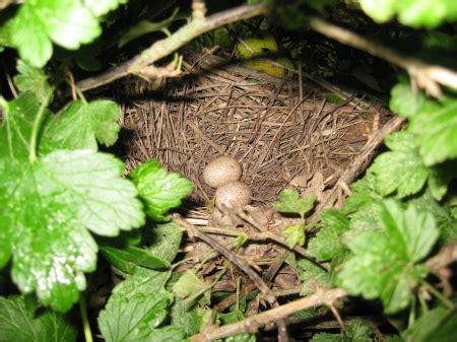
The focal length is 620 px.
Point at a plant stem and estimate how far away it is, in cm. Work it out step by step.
Position in the image: (38, 128)
Opposite edges: (29, 160), (52, 89)
Size in the image = √((52 − 29)² + (160 − 89)²) = 75 px
Actual size ≈ 2.8 cm
Depth = focal length × actual size / size in the image = 620 × 2.8 / 75 = 23.1 cm
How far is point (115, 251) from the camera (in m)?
0.28
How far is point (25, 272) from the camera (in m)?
0.23
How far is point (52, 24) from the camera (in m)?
0.21
